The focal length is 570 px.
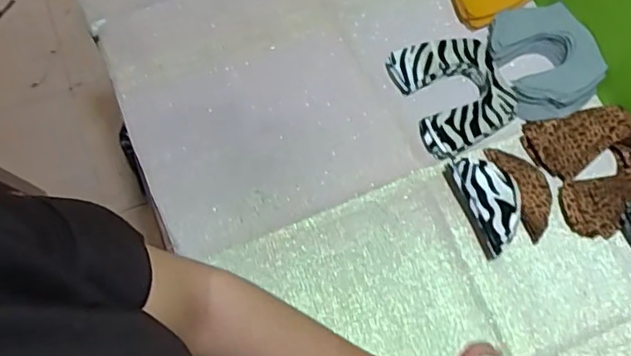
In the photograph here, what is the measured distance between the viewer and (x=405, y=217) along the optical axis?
70.5 centimetres

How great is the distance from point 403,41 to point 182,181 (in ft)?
1.17

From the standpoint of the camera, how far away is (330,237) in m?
0.69

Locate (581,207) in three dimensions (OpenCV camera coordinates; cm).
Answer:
(32.3, 3.6, 69.5)

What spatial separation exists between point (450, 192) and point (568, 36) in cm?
27.4

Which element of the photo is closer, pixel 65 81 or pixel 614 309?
pixel 614 309

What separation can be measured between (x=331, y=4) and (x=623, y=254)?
0.51 metres

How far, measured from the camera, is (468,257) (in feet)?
2.25

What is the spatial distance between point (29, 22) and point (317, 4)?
113.1 cm

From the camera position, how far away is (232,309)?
0.42 m

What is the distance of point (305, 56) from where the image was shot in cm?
79.7

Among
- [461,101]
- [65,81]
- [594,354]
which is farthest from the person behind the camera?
[65,81]

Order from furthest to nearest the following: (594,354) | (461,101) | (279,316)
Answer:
(461,101)
(594,354)
(279,316)

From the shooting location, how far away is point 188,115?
75.8 centimetres

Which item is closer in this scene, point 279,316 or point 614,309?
point 279,316

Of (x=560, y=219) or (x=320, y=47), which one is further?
(x=320, y=47)

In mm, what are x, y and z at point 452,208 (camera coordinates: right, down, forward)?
(171, 38, 710)

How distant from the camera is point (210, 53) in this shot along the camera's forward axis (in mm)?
791

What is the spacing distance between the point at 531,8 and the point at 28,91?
1268mm

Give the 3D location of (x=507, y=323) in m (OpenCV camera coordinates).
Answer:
(0.220, 0.167, 0.656)

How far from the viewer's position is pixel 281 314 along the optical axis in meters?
0.45

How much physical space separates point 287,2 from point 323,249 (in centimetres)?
36.8

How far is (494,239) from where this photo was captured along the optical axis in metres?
0.66
